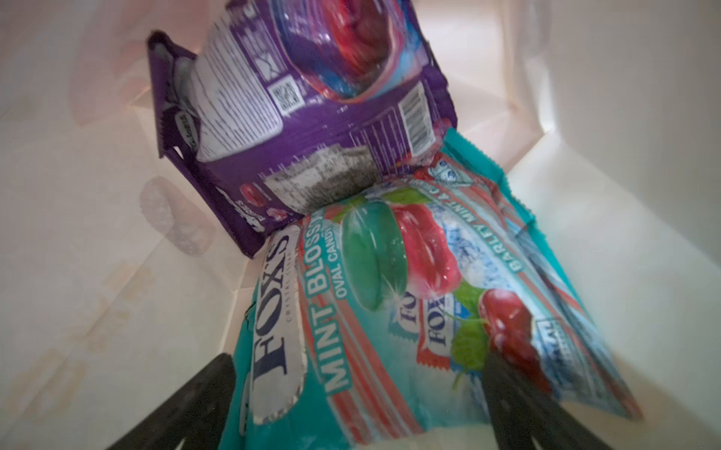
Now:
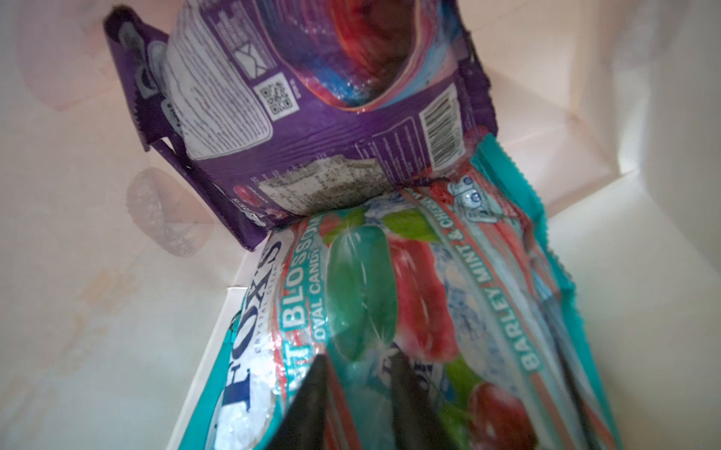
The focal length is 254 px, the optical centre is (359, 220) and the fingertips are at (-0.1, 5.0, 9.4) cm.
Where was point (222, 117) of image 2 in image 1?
[240, 115]
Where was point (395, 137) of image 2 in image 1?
[381, 125]
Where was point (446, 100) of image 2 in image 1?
[417, 94]
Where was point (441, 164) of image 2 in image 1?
[418, 150]
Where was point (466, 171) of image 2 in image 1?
[440, 158]
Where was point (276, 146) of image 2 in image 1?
[285, 138]
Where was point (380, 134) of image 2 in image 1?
[369, 123]
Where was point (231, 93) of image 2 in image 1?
[250, 94]
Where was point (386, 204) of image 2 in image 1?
[380, 189]
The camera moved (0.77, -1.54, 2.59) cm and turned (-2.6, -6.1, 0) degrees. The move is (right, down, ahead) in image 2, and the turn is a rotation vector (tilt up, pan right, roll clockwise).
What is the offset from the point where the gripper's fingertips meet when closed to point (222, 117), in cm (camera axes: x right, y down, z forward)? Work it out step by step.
Same point in image 1: (240, 115)
Lens distortion: small
Corrected for the turn = (240, 115) rotated by (2.6, 6.1, 0) degrees = (270, 106)
Parallax in x = 270 - 222 = 48 px
Pixels from centre = 270 - 359 = -89 px
Depth = (focal length * move right - pixels from centre * move ahead) / parallax = (254 * 0.77 - (-89) * 2.59) / 48 = (195.58 - (-230.51)) / 48 = 426.09 / 48 = 8.9 cm
Right of the camera ≈ -4.8 cm
Down from the camera ≈ -3.4 cm
Offset = (right, down, depth) - fingertips = (-4.8, -3.4, 8.9) - (-0.1, 5.0, 9.4) = (-4.7, -8.4, -0.5) cm
Is that point where the fingertips would close? no
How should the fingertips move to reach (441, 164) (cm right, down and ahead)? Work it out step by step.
Same point in image 1: (418, 150)
Lens distortion: small, but non-square pixels can throw off triangulation
Estimated depth ≈ 10.7 cm
Right of the camera = (x - centre x) * depth / focal length = (441 - 359) * 10.7 / 254 = 3.5 cm
Down from the camera = (y - centre y) * depth / focal length = (164 - 220) * 10.7 / 254 = -2.4 cm
Offset = (right, down, depth) - fingertips = (3.5, -2.4, 10.7) - (-0.1, 5.0, 9.4) = (3.6, -7.4, 1.3) cm
Is that point where the fingertips would close? no
